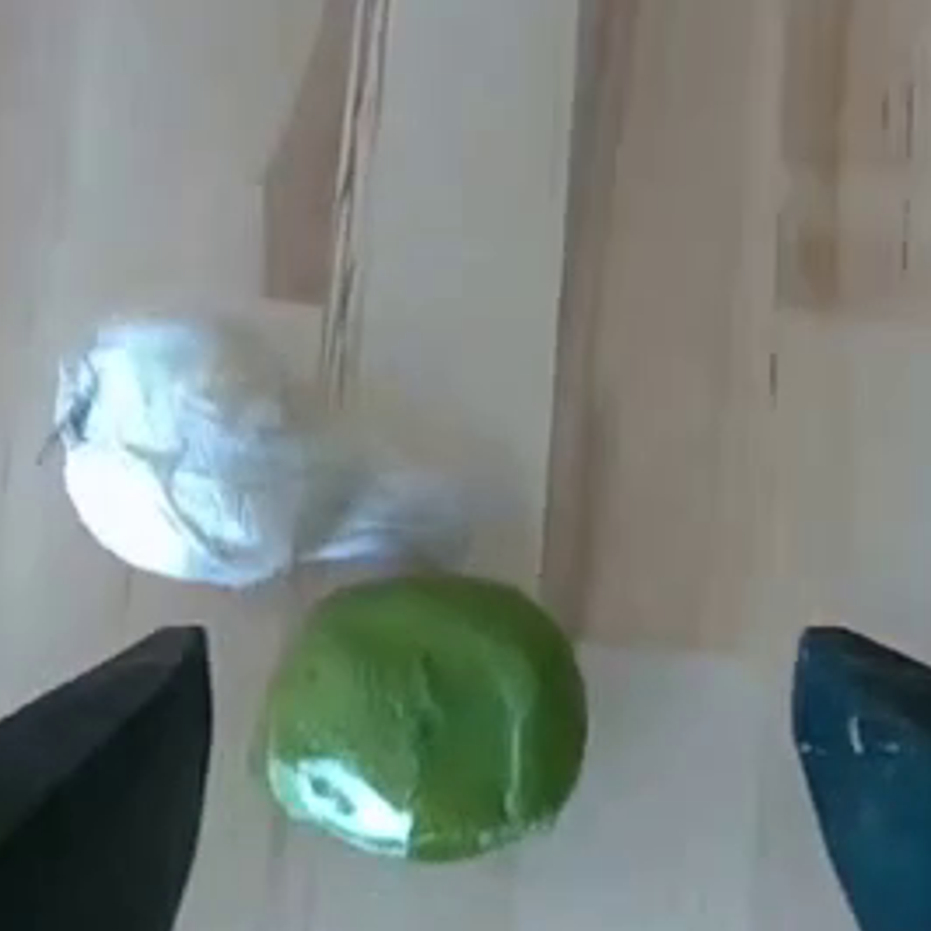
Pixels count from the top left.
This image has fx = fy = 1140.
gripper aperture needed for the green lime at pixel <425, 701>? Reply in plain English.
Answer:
Width-wise, the green lime at pixel <425, 701> comes in at 1.8 inches.
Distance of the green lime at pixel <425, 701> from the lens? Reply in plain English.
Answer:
Seen from the camera, the green lime at pixel <425, 701> lies at a depth of 6.3 inches.
